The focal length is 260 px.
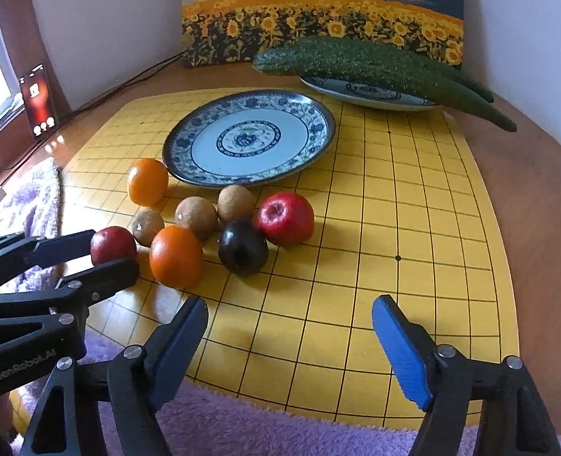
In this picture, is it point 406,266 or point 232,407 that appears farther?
point 406,266

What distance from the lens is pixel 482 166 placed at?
0.627 feet

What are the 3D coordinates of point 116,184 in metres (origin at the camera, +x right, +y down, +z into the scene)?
(-0.156, -0.041, 0.210)

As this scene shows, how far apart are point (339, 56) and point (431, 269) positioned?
0.697 ft

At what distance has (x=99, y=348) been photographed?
0.358ft

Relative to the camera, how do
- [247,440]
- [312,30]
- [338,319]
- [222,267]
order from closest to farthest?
[247,440] → [338,319] → [222,267] → [312,30]

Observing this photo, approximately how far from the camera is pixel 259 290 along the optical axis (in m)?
0.141

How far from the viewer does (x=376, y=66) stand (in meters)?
0.203

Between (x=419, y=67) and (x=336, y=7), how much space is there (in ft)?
0.610

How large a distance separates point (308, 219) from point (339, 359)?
0.074 metres

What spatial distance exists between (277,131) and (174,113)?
5.85 inches

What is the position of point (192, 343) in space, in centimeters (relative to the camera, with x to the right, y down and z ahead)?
(-3.5, 4.5, 9.3)

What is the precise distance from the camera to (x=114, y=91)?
406mm

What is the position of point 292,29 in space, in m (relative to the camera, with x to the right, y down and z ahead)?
(0.016, -0.321, 0.336)

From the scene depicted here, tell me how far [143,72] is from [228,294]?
0.534 meters

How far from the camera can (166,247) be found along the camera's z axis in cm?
12.7

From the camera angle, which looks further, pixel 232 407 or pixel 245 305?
pixel 245 305

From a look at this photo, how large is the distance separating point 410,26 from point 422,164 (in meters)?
0.298

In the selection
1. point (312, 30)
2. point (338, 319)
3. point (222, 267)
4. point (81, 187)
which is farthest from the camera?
point (312, 30)

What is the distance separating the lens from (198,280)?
0.483ft

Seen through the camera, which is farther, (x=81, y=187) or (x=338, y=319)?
(x=81, y=187)

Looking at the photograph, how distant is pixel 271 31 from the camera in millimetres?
343

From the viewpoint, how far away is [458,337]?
11.0 centimetres
